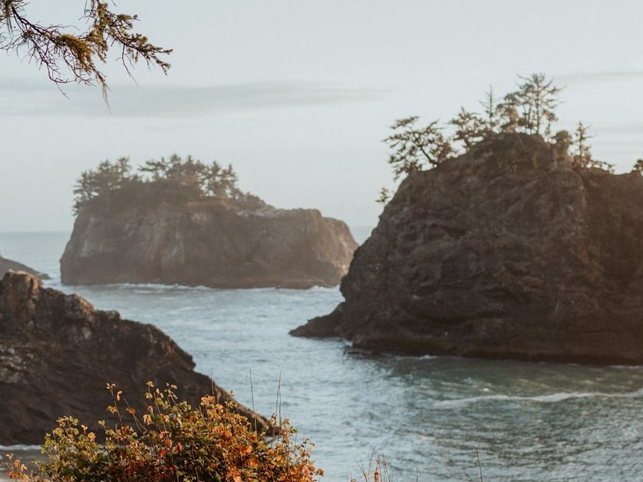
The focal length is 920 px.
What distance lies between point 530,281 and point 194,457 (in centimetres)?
3818

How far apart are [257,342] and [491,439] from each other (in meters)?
24.7

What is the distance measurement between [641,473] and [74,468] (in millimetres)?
17839

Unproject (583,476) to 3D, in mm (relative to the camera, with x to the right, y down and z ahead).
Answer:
(5723, 5302, 21626)

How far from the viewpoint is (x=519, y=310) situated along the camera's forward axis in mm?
43834

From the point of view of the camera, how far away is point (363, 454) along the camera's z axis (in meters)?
23.2

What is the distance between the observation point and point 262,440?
23.9 ft

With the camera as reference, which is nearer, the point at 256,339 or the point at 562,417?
the point at 562,417

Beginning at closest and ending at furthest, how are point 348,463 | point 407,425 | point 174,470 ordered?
point 174,470, point 348,463, point 407,425

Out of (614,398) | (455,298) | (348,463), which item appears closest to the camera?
(348,463)

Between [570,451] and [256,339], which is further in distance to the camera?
[256,339]

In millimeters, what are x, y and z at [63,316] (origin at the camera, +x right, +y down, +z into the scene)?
(-6536, 1925, 22653)

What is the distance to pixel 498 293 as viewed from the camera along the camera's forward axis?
44173 mm

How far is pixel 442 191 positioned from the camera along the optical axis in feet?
156

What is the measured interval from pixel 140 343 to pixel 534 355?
24.0 metres

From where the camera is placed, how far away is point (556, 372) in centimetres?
3909

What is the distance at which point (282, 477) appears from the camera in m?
6.97

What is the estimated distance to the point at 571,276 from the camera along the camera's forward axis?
143 ft

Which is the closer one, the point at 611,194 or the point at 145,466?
the point at 145,466

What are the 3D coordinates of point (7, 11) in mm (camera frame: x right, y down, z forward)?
(-2547, -1878, 7306)

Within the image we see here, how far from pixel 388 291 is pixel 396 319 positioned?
1704 mm

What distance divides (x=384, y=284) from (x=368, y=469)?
2732 centimetres

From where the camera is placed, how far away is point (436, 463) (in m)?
22.7
